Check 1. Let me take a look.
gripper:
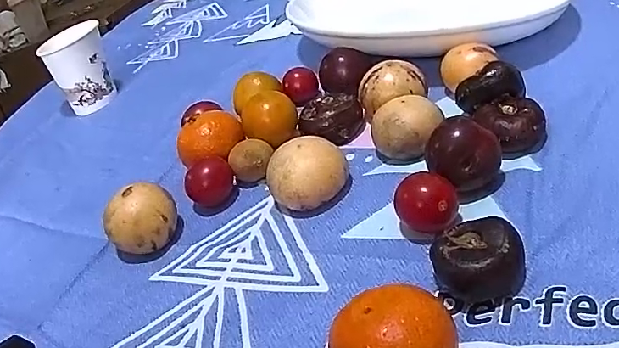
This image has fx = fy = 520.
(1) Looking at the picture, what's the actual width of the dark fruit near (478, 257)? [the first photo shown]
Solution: 39mm
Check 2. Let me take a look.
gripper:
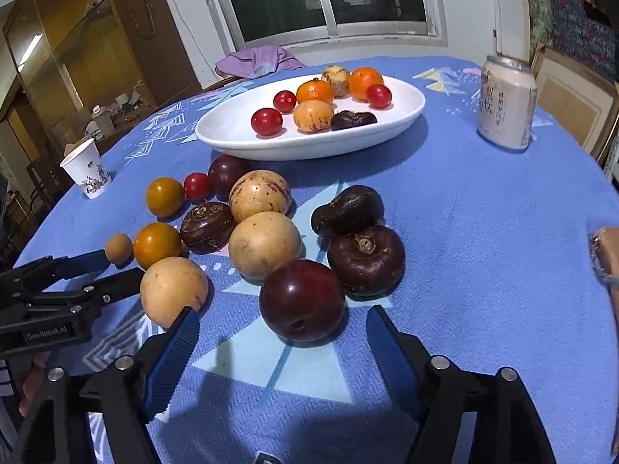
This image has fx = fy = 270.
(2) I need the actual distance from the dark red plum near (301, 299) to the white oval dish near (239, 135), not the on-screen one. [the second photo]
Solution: 246mm
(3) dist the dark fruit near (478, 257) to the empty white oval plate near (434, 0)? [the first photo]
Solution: 359mm
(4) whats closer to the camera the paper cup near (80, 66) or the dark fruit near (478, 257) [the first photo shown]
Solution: the dark fruit
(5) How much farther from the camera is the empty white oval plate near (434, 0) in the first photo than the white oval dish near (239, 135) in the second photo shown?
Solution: 188mm
